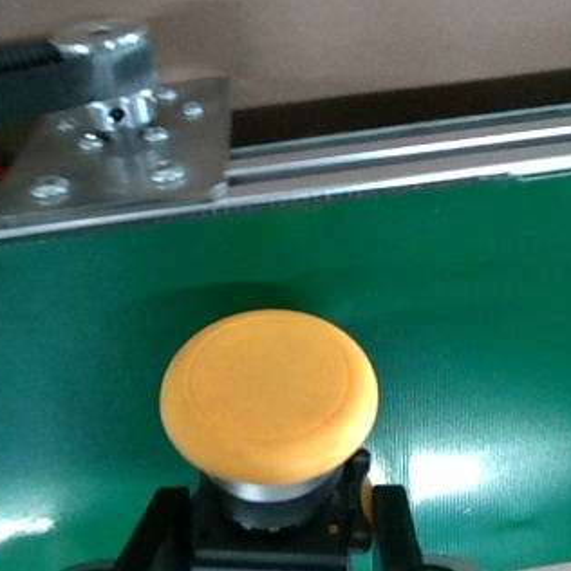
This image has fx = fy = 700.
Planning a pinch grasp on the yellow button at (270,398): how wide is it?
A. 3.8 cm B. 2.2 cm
A
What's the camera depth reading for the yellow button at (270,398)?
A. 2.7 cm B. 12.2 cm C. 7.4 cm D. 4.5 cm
B
